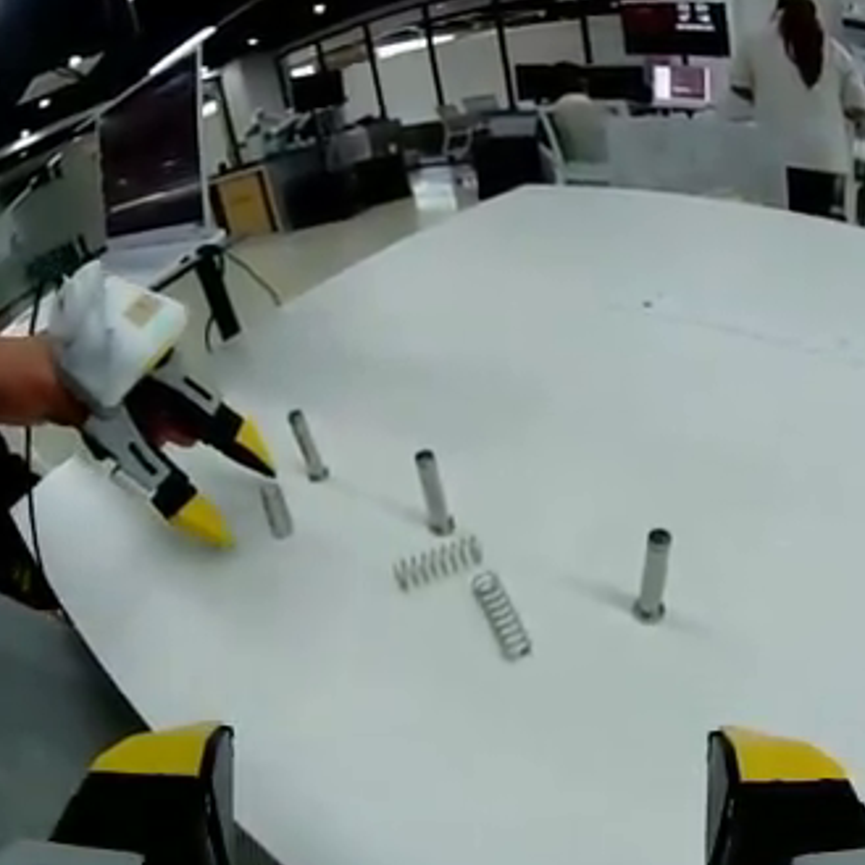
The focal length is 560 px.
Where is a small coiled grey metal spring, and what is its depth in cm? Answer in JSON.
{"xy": [464, 550], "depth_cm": 33.7}
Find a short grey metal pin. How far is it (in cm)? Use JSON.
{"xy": [650, 608], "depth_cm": 27.5}
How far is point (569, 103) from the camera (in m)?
1.989
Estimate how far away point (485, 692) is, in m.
0.265
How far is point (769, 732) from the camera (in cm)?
21.6
